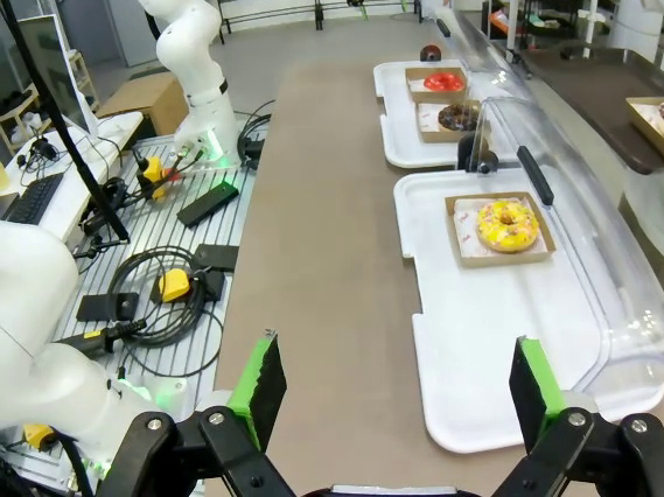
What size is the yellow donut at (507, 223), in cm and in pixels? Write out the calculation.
Physical size ≈ 9.3 cm
Edge pixels: (477, 226), (538, 226)
Size in pixels = 538 − 477 = 61 px
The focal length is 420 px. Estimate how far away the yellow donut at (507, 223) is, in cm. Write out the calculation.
Distance from the camera = focal length × physical size / size in pixels = 420 × 9.3 / 61 = 64.0 cm
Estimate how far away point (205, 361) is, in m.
0.670
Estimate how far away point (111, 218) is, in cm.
72.0
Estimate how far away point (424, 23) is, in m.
3.816
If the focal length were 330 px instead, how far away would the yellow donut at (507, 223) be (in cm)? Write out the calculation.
Distance from the camera = focal length × physical size / size in pixels = 330 × 9.3 / 61 = 50.3 cm
